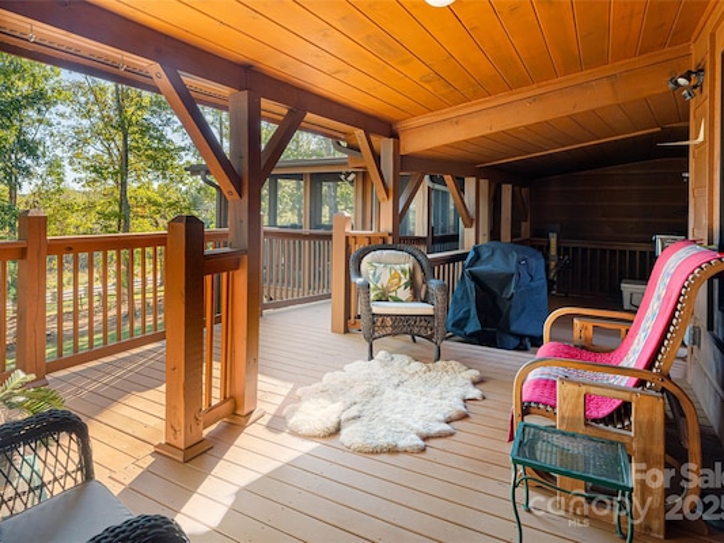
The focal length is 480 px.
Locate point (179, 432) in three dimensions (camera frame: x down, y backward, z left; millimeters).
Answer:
(835, -2418, 946)

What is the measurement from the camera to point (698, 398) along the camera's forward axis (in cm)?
334

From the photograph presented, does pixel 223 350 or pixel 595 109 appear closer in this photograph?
pixel 223 350

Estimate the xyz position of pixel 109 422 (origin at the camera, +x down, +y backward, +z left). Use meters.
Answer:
(0.91, -2.77, 1.51)

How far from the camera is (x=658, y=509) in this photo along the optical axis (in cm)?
193

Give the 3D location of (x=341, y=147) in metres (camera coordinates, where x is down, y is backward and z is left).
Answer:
(-1.45, -5.55, 0.25)

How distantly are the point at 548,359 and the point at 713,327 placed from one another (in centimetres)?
148

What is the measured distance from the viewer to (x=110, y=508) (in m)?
1.29

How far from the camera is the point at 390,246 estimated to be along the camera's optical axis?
478 centimetres

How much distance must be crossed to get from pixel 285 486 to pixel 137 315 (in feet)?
28.8

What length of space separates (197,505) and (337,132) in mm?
4100

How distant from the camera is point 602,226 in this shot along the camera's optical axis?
8.88 metres

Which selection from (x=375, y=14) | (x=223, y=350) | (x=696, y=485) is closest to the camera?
(x=696, y=485)

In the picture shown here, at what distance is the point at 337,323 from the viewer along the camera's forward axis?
5.14 metres

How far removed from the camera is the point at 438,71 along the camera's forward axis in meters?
3.42

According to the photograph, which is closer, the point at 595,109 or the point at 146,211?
the point at 595,109

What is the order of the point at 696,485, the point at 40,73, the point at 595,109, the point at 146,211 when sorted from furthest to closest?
the point at 146,211
the point at 40,73
the point at 595,109
the point at 696,485

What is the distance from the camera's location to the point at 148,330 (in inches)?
223

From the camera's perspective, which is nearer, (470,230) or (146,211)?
(470,230)

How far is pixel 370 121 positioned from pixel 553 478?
345 centimetres

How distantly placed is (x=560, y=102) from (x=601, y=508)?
3152 mm

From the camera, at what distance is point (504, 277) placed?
15.7 feet

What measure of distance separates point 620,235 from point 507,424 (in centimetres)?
702
